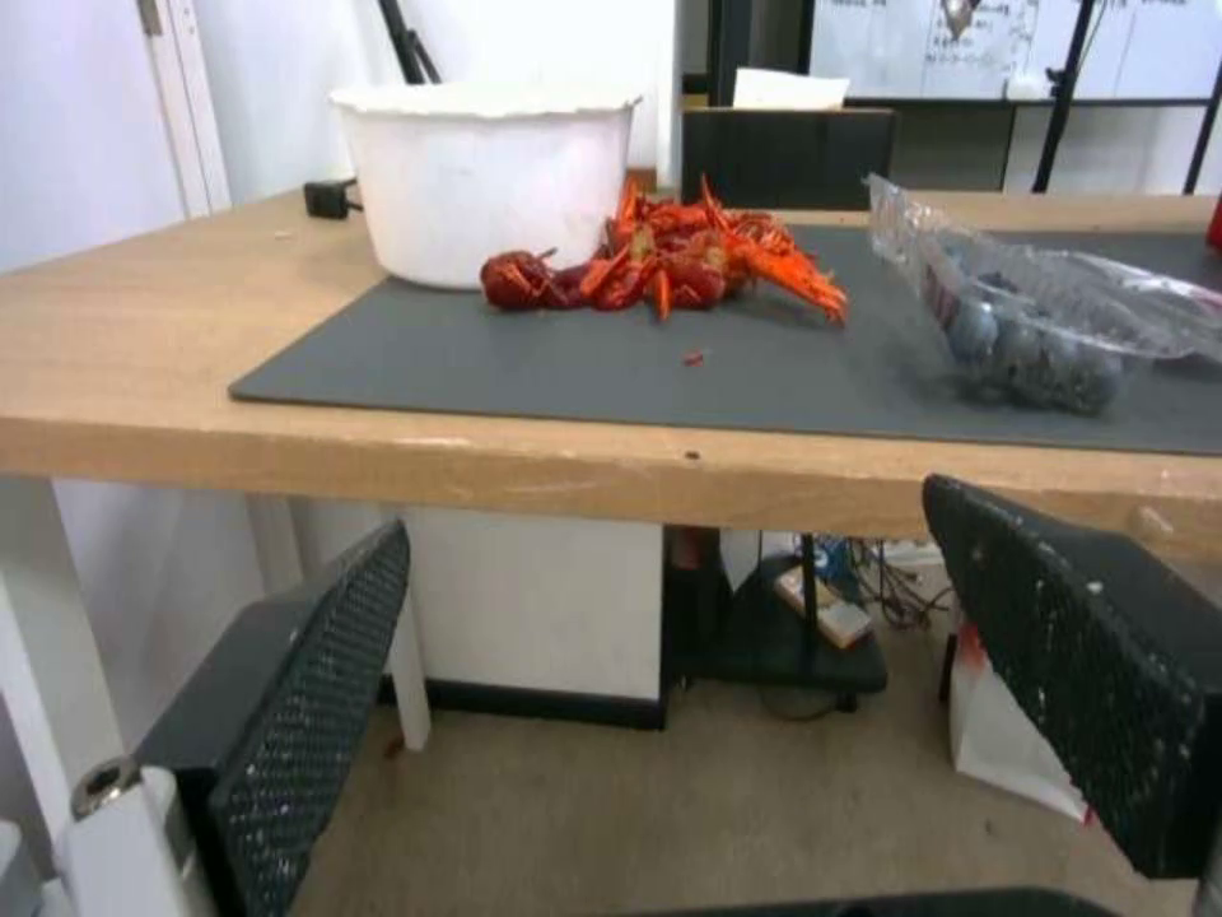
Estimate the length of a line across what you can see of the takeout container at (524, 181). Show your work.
Physical size ≈ 18.8 cm
Opposite edges: (360, 190), (624, 176)
Size in pixels = √((624 - 360)² + (190 - 176)²) = 264 px
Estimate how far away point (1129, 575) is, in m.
0.08
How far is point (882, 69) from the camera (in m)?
2.24
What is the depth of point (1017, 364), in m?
0.28
